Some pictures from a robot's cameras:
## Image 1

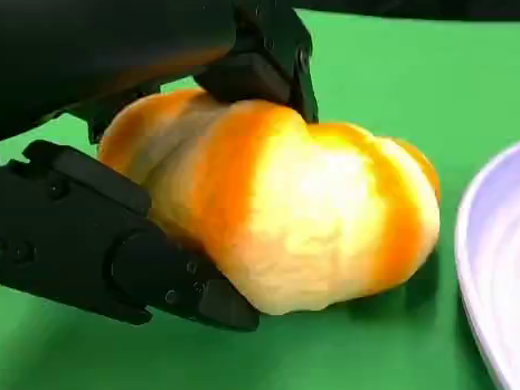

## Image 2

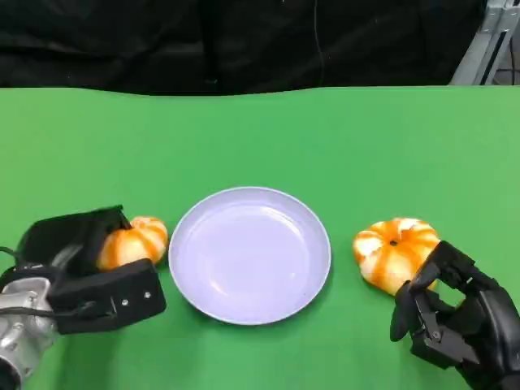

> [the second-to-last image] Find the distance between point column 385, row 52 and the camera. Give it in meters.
0.342 m
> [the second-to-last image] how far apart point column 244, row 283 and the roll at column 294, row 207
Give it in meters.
0.023 m
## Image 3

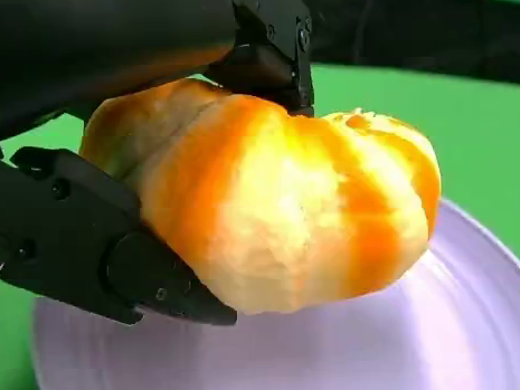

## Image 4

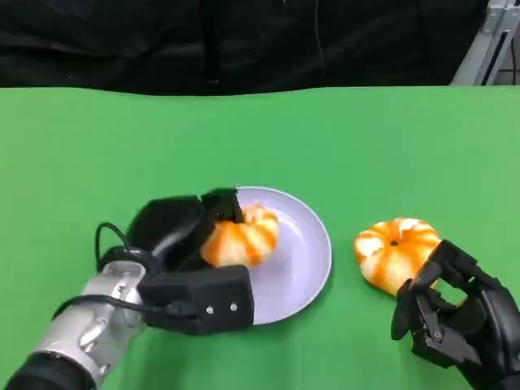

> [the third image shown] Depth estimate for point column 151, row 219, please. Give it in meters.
0.102 m
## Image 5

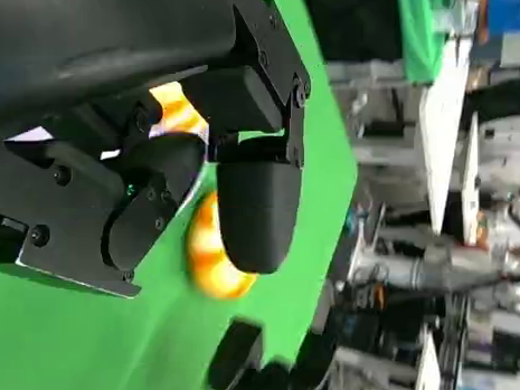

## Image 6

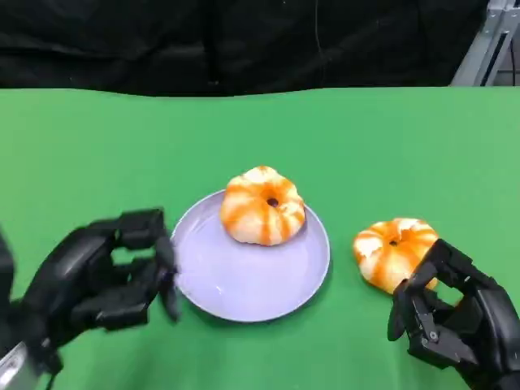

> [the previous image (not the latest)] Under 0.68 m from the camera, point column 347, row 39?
nope
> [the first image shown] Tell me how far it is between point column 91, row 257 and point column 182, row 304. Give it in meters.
0.026 m
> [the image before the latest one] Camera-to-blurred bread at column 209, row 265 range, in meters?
0.401 m
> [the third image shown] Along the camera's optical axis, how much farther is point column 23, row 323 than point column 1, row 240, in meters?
0.097 m
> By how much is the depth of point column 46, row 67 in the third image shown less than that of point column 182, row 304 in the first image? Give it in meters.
0.045 m
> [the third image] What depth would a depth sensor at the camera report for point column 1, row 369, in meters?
0.158 m
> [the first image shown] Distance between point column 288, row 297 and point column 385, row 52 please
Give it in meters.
0.280 m
